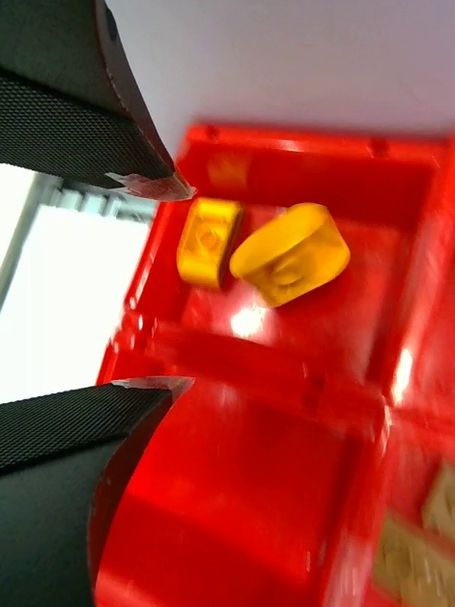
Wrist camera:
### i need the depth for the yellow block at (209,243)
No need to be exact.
26 cm

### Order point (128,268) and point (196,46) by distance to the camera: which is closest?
point (196,46)

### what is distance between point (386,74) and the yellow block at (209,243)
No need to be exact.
14 cm

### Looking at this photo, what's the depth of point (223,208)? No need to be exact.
26 cm

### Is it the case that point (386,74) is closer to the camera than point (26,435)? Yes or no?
no

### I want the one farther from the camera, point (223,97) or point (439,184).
point (223,97)

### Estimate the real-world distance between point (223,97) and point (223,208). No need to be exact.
8 cm

